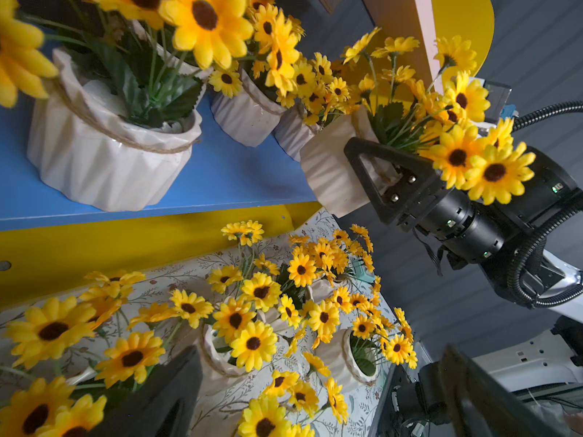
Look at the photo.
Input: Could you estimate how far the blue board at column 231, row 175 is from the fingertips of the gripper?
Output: About 27.5 cm.
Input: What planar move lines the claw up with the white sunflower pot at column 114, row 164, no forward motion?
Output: 13.3 cm to the left / 4.5 cm up.
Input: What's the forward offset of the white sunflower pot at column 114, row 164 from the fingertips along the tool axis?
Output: About 9.4 cm.
